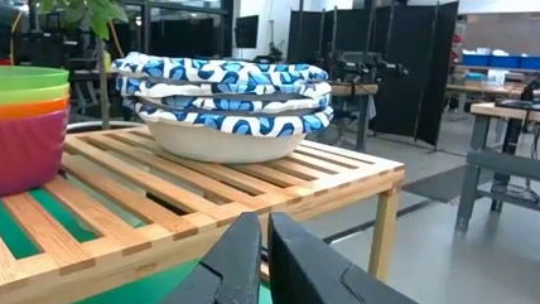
Estimate the real-world distance between the surface at (505, 77) and the surface at (375, 294).
Answer:
16.5 ft.
Estimate the real-world distance between the surface at (67, 279) and the surface at (432, 90).
Answer:
16.4 ft.
Estimate the real-world distance between the surface at (456, 299) and the surface at (429, 102).
Answer:
10.7 ft.
camera to the surface at (67, 279) distance pls
Answer:
0.6 ft.
Find the distance between the surface at (429, 102) and the camera.
Answer:
15.7 ft.
Please tell me the depth of the surface at (437, 93) as seen from the camera.
Answer:
15.5 ft.
